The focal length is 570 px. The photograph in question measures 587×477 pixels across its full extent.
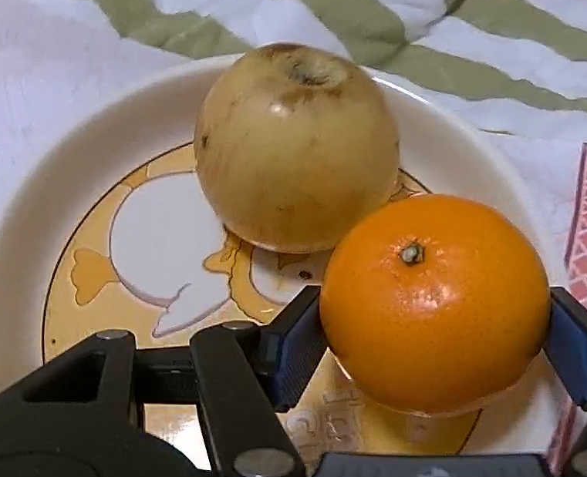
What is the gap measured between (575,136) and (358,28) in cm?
23.2

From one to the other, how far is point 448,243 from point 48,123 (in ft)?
0.706

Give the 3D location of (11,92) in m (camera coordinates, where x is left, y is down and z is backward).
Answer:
(0.153, -0.069, -0.273)

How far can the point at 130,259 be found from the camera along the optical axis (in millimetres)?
215

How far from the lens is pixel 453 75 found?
1.733 feet

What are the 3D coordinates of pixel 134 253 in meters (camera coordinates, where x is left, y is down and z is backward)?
(0.061, 0.007, -0.217)

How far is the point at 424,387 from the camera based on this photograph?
4.61 inches

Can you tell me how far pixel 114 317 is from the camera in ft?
0.667

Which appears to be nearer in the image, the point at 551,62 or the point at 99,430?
the point at 99,430

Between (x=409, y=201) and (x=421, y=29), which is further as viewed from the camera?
(x=421, y=29)

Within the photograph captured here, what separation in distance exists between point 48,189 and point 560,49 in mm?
539

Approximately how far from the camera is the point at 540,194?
23.6cm

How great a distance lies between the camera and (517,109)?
1.500 ft

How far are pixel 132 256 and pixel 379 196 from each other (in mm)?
97

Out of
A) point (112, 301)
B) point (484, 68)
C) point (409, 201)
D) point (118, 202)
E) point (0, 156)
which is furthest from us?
point (484, 68)

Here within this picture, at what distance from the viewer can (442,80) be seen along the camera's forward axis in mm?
523

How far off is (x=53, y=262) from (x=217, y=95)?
9.2 centimetres

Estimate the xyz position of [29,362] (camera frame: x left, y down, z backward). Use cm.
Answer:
(9.5, 4.5, -18.7)

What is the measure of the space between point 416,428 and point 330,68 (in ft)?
0.395

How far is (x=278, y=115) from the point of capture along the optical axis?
17.2cm

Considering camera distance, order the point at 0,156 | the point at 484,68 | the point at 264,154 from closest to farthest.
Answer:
1. the point at 264,154
2. the point at 0,156
3. the point at 484,68

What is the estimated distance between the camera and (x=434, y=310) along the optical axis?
4.47 inches

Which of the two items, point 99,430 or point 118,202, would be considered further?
point 118,202
